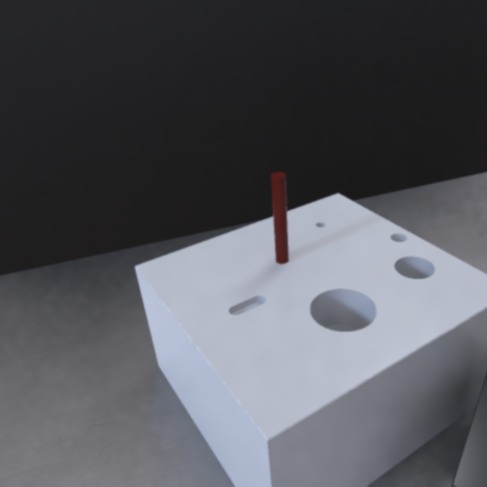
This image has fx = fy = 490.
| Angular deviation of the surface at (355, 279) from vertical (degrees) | 90 |
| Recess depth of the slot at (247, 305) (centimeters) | 0.4 |
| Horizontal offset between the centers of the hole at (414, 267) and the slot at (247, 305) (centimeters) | 9.0 |
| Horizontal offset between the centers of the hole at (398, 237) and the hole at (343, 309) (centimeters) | 7.3 |
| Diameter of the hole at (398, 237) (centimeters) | 0.9 |
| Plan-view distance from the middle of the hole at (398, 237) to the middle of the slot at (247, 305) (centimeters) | 10.1 |
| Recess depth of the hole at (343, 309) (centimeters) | 2.3 |
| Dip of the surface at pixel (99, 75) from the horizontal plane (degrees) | 90 |
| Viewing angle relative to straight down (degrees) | 58 |
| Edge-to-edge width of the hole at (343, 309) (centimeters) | 3.1 |
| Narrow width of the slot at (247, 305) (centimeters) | 0.7 |
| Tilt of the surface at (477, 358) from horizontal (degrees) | 90 |
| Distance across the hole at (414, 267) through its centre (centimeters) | 2.1 |
